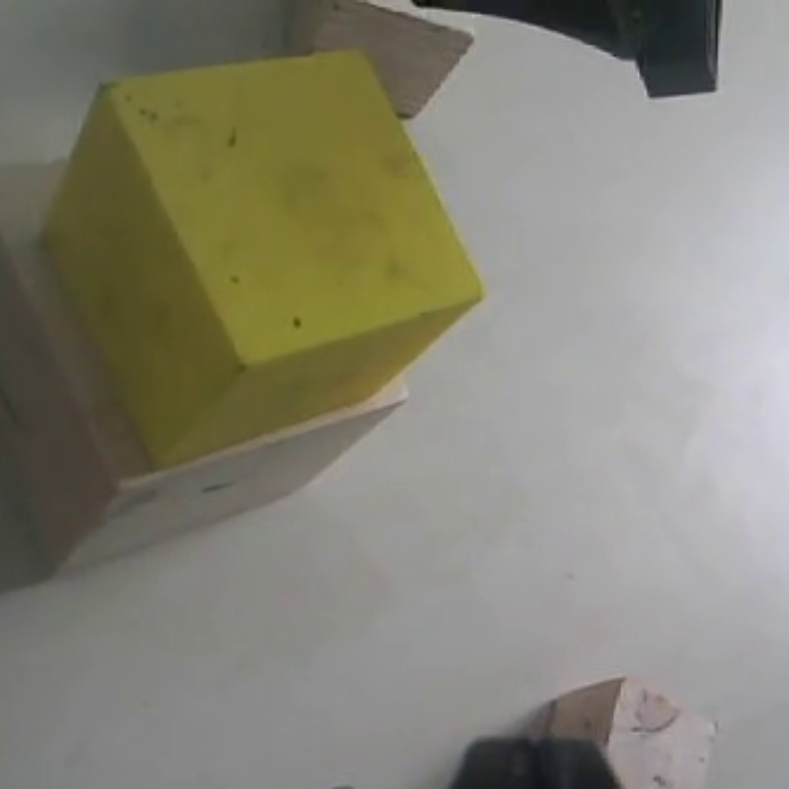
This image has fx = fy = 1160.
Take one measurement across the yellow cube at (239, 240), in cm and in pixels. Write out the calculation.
Real span ≈ 8.2 cm
Endpoints: (81, 319), (416, 152)
Span in pixels = √((416 - 81)² + (319 - 152)²) = 374 px
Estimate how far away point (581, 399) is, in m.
0.440
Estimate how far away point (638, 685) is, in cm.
36.6
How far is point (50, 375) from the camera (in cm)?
26.6
